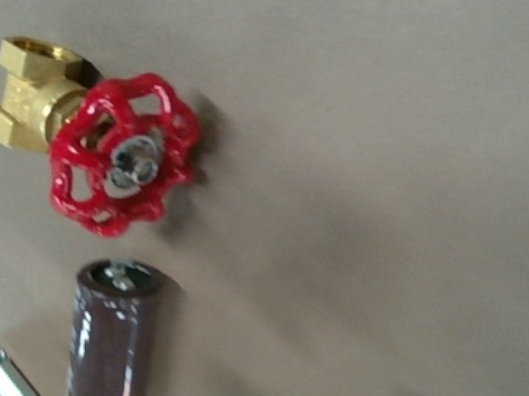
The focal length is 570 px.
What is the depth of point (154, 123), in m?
0.162
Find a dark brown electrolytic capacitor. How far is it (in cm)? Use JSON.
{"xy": [117, 301], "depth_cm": 19.2}
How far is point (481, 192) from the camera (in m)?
0.159
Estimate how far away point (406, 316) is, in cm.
17.7
